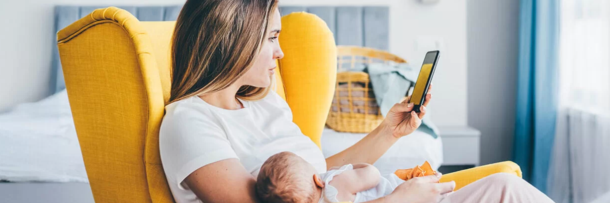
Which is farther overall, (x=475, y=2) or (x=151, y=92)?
(x=475, y=2)

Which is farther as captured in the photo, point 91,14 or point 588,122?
point 588,122

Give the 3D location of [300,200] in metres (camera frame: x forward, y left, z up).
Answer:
(1.01, 0.01, -0.18)

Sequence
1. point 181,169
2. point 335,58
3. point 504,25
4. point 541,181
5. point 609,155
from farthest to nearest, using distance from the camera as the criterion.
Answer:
1. point 504,25
2. point 541,181
3. point 609,155
4. point 335,58
5. point 181,169

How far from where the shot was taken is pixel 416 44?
135 inches

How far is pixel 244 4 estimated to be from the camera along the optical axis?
1083 millimetres

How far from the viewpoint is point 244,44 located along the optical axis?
1.09 meters

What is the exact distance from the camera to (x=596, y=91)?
2440 millimetres

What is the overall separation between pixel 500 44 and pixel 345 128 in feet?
4.97

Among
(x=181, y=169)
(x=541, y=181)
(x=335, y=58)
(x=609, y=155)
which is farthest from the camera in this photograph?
(x=541, y=181)

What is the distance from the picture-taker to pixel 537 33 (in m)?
3.01

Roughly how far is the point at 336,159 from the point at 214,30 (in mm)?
488

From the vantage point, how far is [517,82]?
3.44 m

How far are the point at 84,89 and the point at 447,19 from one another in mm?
2696

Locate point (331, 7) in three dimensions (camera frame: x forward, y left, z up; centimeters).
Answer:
(338, -16, 59)

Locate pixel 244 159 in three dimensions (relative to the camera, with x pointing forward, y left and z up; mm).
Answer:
(1109, 123, -118)

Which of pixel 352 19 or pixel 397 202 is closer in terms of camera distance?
pixel 397 202

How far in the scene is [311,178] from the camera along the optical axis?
1.05m

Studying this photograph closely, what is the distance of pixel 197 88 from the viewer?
1.10 m

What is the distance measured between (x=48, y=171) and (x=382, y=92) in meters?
1.44

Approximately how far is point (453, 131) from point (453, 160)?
19 cm

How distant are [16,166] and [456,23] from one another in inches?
99.6

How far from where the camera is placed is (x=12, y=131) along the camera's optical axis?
7.43 ft
